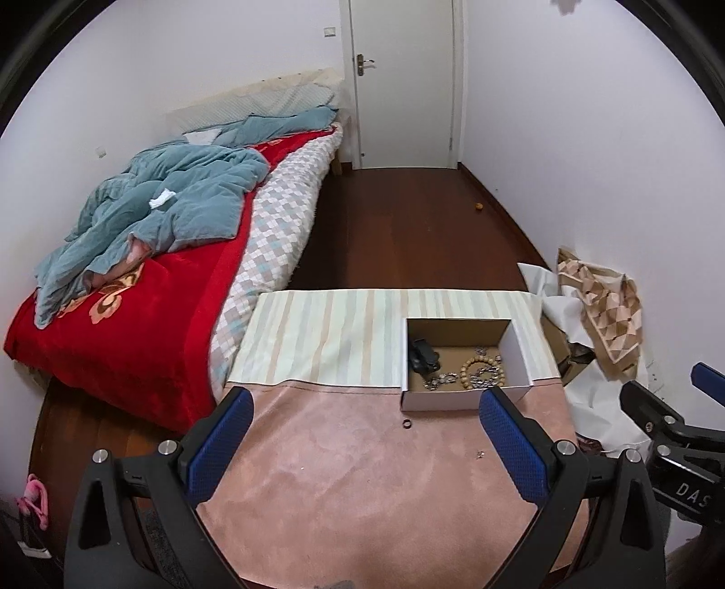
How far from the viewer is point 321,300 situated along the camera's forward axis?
0.538 meters

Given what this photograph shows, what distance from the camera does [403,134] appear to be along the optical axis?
1973 mm

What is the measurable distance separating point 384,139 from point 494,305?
2052 millimetres

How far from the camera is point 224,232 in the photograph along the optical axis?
2.017 ft

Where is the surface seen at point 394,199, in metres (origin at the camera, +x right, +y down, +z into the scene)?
(0.206, -0.736, 1.782)

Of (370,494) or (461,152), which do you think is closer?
(370,494)

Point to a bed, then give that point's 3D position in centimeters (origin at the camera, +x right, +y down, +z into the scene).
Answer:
[136, 290], at (-56.8, -4.2, 51.8)

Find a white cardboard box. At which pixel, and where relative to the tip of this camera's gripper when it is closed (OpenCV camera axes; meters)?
[457,401], offset (0.125, 0.091, 0.213)

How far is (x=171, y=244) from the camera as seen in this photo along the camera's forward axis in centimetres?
62.8

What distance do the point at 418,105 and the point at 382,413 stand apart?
2.294 m

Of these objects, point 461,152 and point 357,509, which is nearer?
point 357,509

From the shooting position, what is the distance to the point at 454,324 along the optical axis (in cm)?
40.7

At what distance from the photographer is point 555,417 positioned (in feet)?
1.120

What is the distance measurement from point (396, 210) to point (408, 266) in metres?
0.567

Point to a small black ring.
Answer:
(406, 423)

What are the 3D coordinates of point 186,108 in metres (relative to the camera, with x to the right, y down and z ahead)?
(-1.492, -1.668, 1.512)

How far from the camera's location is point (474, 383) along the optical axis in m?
0.394

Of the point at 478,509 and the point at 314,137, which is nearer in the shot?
the point at 478,509

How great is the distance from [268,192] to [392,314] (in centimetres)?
61.9

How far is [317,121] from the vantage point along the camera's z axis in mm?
1511
